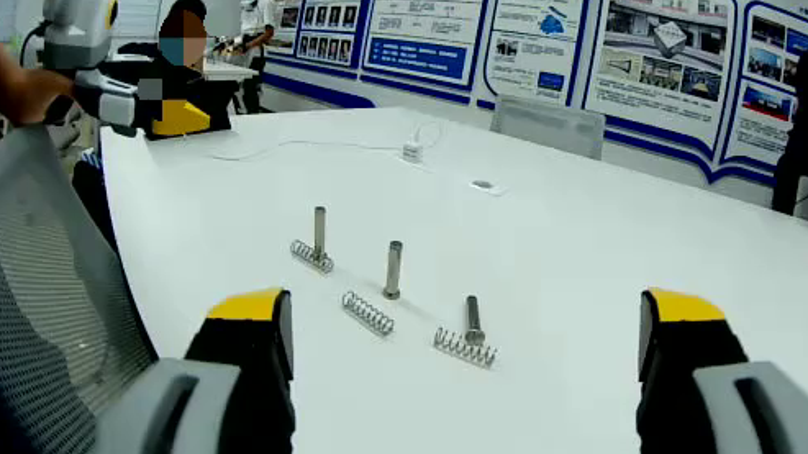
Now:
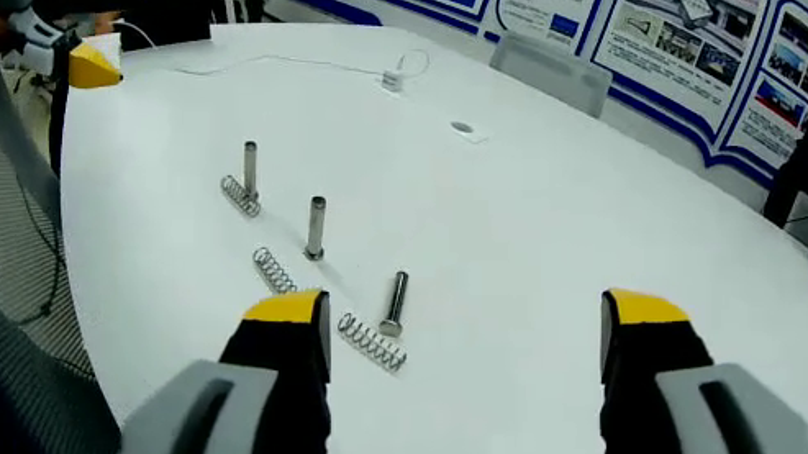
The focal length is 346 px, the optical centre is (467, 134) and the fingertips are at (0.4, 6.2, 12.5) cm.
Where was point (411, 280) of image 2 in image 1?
[479, 302]
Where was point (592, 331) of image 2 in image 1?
[633, 331]
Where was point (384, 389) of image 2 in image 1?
[483, 382]
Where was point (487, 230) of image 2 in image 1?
[530, 259]
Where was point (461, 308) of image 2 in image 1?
[527, 317]
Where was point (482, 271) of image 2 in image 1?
[535, 288]
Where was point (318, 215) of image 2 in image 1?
[396, 258]
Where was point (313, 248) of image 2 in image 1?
[391, 288]
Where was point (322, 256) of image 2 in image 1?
[398, 295]
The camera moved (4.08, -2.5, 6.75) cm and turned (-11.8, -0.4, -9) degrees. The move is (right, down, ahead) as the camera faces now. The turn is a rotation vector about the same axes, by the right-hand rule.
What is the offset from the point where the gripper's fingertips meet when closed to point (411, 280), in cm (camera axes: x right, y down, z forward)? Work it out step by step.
Match in image 1: (479, 302)
Lens distortion: too large to triangulate
Depth by eye ≈ 27.1 cm
Right of the camera ≈ -4.8 cm
Down from the camera ≈ 12.3 cm
From the fingertips = (right, down, depth) − fingertips = (-4.8, 12.3, 27.1) − (0.4, 6.2, 12.5) = (-5.2, 6.1, 14.6) cm
Between the fingers? no
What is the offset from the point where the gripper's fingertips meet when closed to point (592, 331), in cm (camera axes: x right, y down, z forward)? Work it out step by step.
Match in image 1: (633, 331)
Lens distortion: too large to triangulate
Depth by eye ≈ 26.9 cm
Right of the camera ≈ 11.6 cm
Down from the camera ≈ 18.4 cm
From the fingertips = (right, down, depth) − fingertips = (11.6, 18.4, 26.9) − (0.4, 6.2, 12.5) = (11.2, 12.2, 14.4) cm
Between the fingers? no
